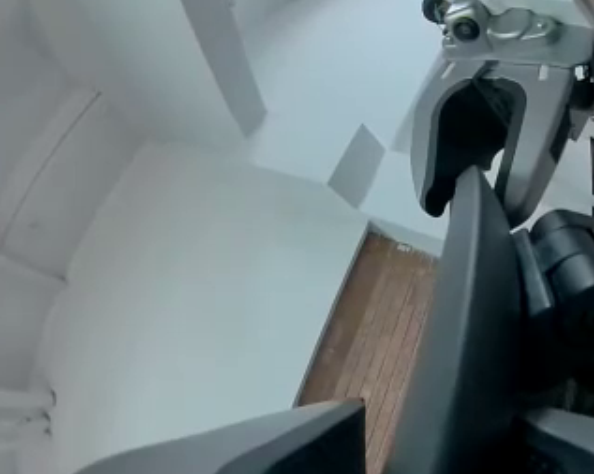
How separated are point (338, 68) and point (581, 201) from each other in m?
1.848

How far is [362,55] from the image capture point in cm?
179.0

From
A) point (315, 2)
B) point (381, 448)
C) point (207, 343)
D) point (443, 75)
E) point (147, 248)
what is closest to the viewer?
point (443, 75)

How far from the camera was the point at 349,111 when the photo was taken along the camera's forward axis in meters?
1.495

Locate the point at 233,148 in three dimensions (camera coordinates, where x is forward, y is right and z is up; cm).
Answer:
(145.6, -32.8, 43.3)

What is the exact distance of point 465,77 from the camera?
15.6 centimetres

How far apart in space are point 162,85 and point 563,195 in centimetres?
229.3

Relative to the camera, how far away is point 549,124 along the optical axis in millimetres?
99

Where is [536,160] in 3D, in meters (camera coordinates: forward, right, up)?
(0.104, 0.115, 0.042)

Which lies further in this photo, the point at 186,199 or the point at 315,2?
the point at 315,2

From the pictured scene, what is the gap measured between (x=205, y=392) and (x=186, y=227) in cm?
82.8

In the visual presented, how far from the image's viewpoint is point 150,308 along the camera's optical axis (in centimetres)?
147.0

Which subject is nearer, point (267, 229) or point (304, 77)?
point (267, 229)

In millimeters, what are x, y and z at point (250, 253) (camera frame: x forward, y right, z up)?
(1434, -227, -81)

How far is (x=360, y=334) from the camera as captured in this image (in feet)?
4.058

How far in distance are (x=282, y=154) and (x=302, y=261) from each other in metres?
0.506

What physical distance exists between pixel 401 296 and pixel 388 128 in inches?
36.36

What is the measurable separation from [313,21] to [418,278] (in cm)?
224.5

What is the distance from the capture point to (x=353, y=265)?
137.0 centimetres

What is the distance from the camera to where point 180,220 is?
1621mm

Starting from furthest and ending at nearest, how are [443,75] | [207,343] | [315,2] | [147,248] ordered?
[315,2]
[147,248]
[207,343]
[443,75]

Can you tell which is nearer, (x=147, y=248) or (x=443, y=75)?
(x=443, y=75)

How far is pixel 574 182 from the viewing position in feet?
3.991
